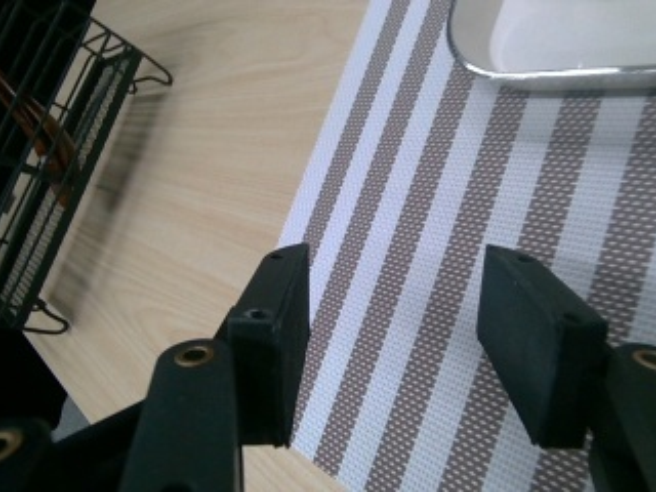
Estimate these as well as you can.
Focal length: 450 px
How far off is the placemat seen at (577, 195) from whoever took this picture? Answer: It's 12.4 centimeters away.
